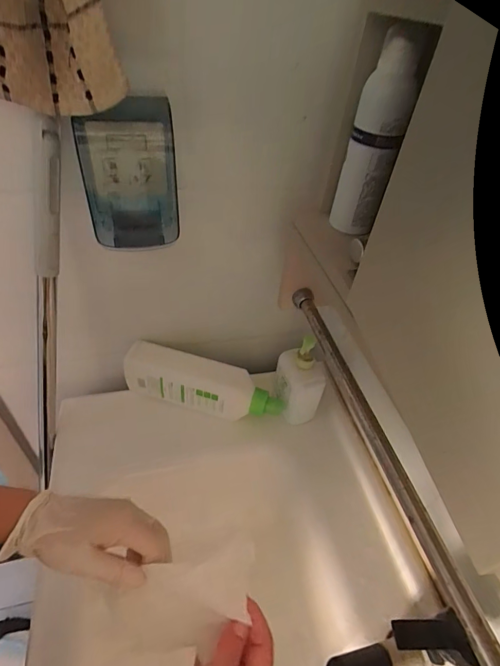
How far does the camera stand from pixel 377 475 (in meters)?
0.594

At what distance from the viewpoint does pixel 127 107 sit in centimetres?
40.4

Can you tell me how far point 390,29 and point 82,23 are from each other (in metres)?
0.247

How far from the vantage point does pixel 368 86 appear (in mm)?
344

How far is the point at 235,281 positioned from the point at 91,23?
0.450m

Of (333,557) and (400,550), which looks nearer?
(400,550)

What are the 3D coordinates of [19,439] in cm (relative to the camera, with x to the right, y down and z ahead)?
(-43.8, 20.3, 71.6)

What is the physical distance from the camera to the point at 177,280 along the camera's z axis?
2.292 feet

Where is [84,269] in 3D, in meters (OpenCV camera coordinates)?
(-0.278, -0.108, 0.632)

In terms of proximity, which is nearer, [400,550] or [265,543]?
[400,550]

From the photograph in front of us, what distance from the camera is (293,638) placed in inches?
22.18

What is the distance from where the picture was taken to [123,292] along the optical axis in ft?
2.257

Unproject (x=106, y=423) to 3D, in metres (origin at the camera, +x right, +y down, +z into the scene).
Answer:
(-0.251, 0.159, 0.660)

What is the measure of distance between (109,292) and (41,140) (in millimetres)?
309

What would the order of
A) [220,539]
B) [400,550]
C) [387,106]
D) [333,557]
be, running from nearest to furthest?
[387,106] → [400,550] → [333,557] → [220,539]

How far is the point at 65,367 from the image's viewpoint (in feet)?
2.194

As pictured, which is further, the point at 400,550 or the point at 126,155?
the point at 400,550

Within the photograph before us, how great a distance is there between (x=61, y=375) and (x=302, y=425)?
1.435 ft

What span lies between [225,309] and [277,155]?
303mm

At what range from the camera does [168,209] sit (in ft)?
1.594

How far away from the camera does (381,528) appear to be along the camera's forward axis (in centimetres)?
56.0

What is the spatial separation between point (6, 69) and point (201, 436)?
559 millimetres

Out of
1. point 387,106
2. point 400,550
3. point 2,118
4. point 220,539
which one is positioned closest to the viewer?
point 387,106
